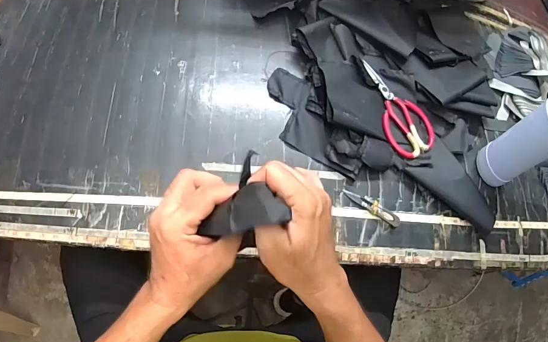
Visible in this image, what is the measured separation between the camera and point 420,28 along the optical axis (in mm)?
696

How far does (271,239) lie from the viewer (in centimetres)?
31.9

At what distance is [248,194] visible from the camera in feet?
1.070

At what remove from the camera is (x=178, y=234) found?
0.322 meters

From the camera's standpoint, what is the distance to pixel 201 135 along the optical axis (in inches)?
22.75

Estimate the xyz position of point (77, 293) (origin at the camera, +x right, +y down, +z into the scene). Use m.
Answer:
(-0.350, 0.218, 0.579)

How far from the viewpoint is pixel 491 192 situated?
0.622 m

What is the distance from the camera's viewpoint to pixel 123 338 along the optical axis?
32.7 centimetres

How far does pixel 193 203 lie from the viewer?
0.328 metres

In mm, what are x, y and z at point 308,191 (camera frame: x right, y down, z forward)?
(31, 17, 335)

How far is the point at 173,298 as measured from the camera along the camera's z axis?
0.337 meters

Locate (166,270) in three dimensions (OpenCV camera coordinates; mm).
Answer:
(-100, 94, 333)
